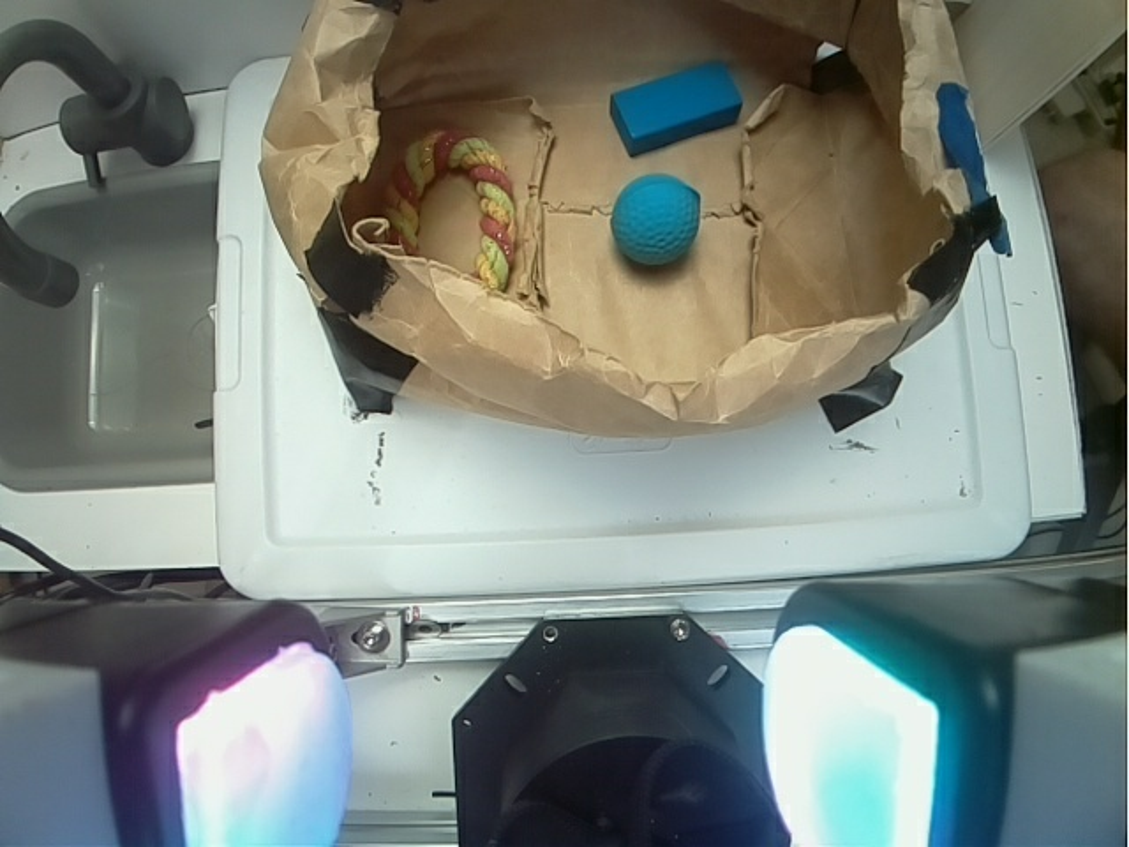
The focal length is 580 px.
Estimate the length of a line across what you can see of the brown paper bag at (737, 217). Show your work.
Real span ≈ 23.3 cm
Edge pixels: (274, 217), (997, 217)
Span in pixels = 997 - 274 = 723 px
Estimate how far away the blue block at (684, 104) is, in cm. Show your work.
Real span ≈ 6.5 cm
Edge pixels: (617, 126), (736, 88)
Span in pixels = sqrt((736 - 617)^2 + (126 - 88)^2) = 125 px
Distance from the camera = focal length * real span / span in pixels = 580 * 6.5 / 125 = 30.2 cm
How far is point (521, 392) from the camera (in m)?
0.18
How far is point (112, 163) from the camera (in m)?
0.32
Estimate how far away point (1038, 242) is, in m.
0.29
